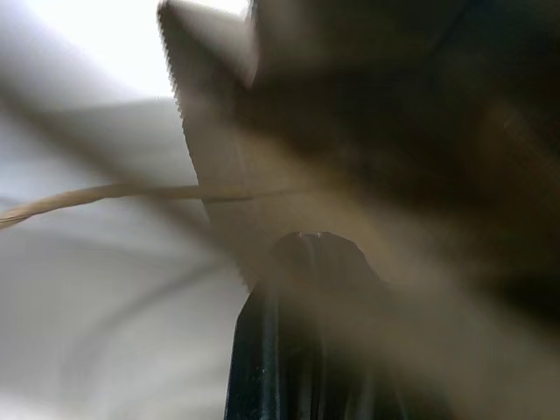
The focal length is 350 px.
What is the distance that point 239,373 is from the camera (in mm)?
61
